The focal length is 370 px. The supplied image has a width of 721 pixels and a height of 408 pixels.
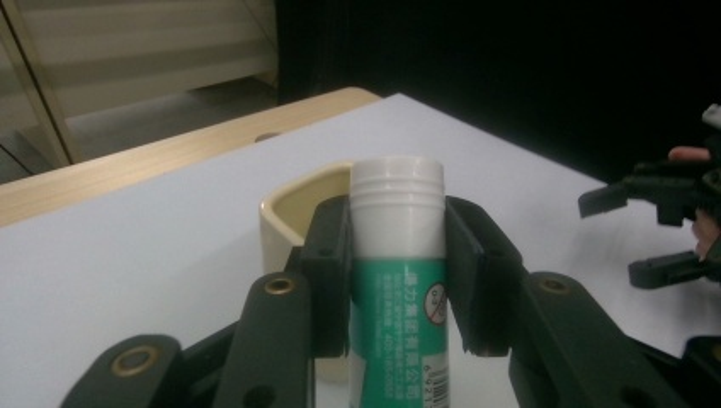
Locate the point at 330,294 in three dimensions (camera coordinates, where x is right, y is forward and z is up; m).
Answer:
(-0.006, 0.073, -0.018)

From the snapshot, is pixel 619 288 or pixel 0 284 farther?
pixel 619 288

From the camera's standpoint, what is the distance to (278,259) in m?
0.197

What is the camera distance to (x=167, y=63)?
1403 mm

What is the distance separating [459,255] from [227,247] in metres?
0.269

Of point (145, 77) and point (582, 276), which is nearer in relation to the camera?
point (582, 276)

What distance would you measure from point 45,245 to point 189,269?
0.116 meters

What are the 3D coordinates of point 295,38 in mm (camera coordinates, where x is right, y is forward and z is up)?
(-274, 1532, 692)

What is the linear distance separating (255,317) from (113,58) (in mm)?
1541

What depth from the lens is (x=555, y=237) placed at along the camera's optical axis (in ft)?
1.244

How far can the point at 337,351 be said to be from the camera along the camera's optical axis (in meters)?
0.076

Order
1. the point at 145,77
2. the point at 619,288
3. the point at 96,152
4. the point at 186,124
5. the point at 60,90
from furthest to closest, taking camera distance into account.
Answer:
the point at 186,124 → the point at 96,152 → the point at 145,77 → the point at 60,90 → the point at 619,288

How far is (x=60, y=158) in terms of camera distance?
4.164ft

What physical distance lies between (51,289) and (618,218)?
0.541m

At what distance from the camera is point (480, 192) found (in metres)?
0.424

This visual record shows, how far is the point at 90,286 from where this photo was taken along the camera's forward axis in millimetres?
268

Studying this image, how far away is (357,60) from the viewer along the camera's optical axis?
4.602 ft

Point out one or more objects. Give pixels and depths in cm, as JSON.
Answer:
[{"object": "green glue stick", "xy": [397, 255], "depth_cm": 8.4}]
